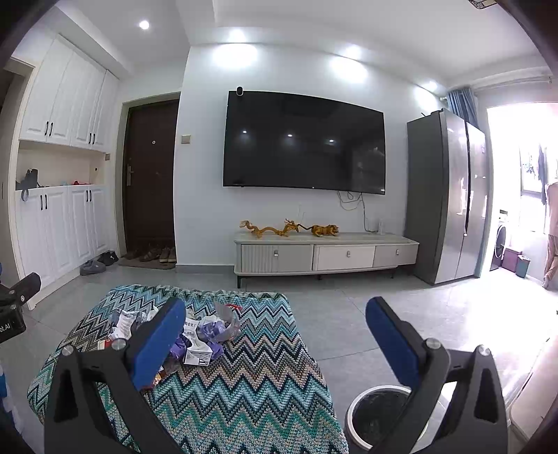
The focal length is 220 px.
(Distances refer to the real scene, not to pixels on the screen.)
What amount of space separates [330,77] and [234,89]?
3.179ft

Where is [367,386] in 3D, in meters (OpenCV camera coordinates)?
(0.409, 0.674, 0.719)

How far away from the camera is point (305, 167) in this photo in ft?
5.922

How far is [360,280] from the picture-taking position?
1.866 meters

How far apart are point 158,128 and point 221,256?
1812 mm

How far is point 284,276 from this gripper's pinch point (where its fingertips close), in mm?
1846

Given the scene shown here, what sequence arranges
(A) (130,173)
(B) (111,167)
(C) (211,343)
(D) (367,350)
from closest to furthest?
(C) (211,343)
(D) (367,350)
(B) (111,167)
(A) (130,173)

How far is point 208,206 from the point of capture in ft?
5.956

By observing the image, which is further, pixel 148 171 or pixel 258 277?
pixel 148 171

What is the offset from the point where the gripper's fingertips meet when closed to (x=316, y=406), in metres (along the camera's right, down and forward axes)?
(0.064, 0.241, 0.132)

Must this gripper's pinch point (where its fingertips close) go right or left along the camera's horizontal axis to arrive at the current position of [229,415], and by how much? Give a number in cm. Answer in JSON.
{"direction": "left", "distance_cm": 7.5}

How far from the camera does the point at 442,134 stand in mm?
1398

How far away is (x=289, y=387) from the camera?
310 millimetres

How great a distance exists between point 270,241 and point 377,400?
1.335 metres

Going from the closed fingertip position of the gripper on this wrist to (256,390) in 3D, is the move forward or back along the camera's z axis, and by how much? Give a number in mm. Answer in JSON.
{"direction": "forward", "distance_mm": 172}

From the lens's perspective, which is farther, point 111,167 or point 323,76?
point 111,167

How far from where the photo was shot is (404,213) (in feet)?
6.886

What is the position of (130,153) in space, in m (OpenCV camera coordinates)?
(-1.882, -1.062, 2.149)

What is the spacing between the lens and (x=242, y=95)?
158.1 cm

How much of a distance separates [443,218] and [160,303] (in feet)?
7.091

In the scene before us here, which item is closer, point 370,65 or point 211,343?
point 211,343

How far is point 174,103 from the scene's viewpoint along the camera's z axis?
2071mm

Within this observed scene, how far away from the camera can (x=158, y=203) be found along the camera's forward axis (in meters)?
2.323

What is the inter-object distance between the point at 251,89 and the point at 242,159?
710mm

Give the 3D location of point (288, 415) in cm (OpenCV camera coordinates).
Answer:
(2.0, 28.2, 24.9)

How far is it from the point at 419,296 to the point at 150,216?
9.927ft

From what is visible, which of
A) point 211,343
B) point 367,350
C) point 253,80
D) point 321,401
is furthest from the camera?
point 253,80
